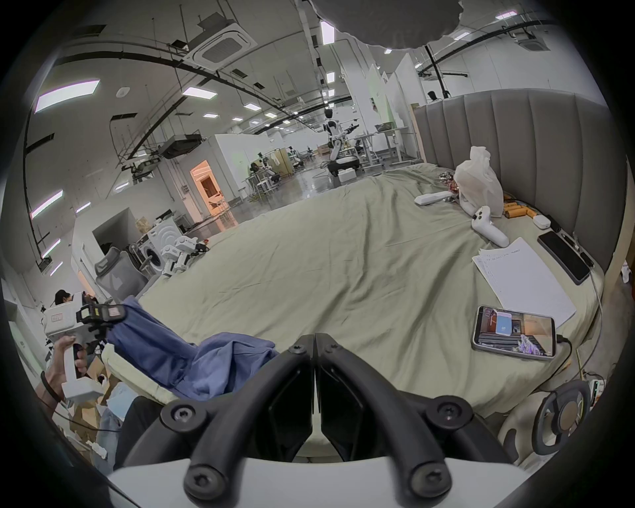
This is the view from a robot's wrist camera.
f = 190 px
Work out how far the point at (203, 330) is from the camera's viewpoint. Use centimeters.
about 40.8 centimeters
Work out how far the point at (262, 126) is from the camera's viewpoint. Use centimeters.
about 610.3 centimeters
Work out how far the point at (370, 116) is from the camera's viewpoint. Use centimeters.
about 436.0 centimeters
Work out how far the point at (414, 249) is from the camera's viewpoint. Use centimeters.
about 39.1 centimeters
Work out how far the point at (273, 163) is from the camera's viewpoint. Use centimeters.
about 639.3 centimeters
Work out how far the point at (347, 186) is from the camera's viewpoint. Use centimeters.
about 103.1 centimeters
